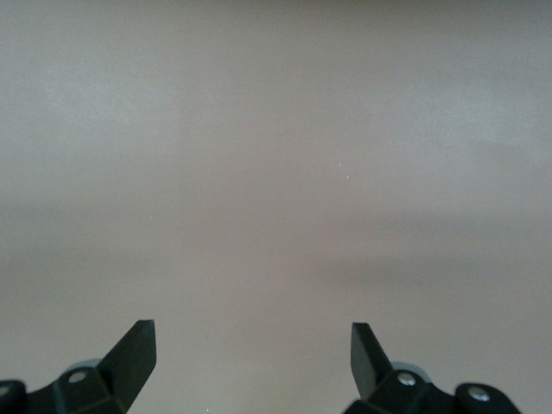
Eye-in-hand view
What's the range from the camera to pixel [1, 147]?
Looks like 50.3 cm.
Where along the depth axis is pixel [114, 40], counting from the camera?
48.0 cm from the camera.
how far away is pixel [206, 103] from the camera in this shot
The depth is 49.8 cm.
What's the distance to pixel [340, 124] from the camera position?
Somewhere near 50.6 cm.
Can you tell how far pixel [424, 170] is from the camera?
About 52.0 cm.
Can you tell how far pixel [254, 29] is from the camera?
The depth is 48.1 cm.
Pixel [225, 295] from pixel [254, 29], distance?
Looks like 41.2 cm.
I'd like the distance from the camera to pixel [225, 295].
Estimated at 55.0 cm.
